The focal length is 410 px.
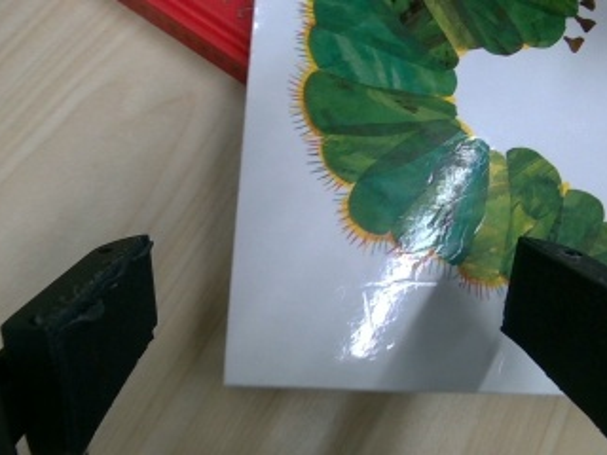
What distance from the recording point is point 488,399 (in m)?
0.13

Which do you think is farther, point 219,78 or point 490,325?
point 219,78

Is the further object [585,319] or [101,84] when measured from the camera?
[101,84]

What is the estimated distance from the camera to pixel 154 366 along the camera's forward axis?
11.4cm

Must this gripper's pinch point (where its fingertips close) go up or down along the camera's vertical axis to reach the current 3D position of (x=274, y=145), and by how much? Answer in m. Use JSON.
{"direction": "up", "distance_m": 0.029}

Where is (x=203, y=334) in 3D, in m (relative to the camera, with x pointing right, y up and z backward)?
(-0.029, -0.031, -0.118)

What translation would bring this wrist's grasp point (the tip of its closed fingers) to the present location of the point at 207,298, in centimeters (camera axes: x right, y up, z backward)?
(-3.5, -1.3, -0.7)

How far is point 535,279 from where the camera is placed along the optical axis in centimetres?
8.2

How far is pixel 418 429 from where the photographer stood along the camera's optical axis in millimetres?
122

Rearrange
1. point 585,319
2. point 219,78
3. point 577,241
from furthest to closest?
point 219,78 → point 577,241 → point 585,319

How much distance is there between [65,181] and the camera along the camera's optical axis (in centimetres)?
12.1

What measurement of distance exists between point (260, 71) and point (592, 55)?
0.346 feet

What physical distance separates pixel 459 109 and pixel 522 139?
0.067ft

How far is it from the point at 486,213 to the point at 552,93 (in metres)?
0.05

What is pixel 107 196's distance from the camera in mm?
122

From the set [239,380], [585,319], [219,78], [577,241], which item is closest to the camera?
[585,319]

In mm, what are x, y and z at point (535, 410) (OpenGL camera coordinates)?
(73, -57, -129)

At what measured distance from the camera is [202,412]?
0.374ft

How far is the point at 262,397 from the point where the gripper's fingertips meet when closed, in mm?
45

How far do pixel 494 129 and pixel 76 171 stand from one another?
0.12m

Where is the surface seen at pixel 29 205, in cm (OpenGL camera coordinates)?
(-8.0, 0.6, -11.8)

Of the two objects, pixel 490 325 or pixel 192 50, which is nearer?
pixel 490 325

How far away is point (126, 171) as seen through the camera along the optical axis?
0.408 ft

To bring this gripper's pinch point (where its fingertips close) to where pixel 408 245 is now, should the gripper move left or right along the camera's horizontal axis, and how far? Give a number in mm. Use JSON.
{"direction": "right", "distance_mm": 20}

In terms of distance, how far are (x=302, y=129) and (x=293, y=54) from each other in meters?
0.02

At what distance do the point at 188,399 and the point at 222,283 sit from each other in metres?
0.03

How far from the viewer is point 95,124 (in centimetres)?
12.6
